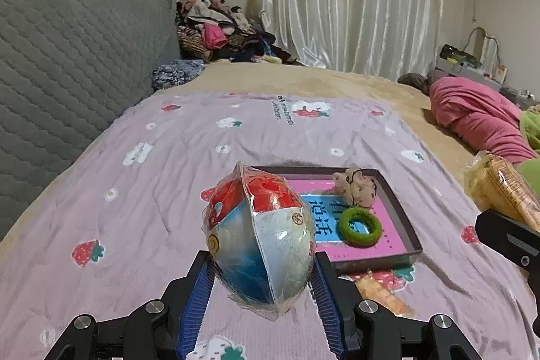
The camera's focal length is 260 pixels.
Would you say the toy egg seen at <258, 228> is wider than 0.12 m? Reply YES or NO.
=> NO
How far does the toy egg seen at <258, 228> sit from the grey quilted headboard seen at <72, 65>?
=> I get 0.834 m.
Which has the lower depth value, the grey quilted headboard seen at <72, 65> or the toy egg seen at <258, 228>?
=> That's the toy egg.
